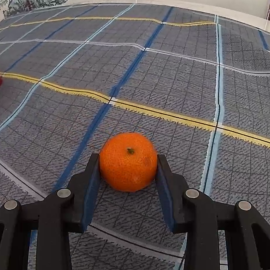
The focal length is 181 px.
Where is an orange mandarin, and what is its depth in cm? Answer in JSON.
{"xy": [128, 166], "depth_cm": 9.9}
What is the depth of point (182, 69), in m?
0.205
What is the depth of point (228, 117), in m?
0.151
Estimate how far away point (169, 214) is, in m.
0.068
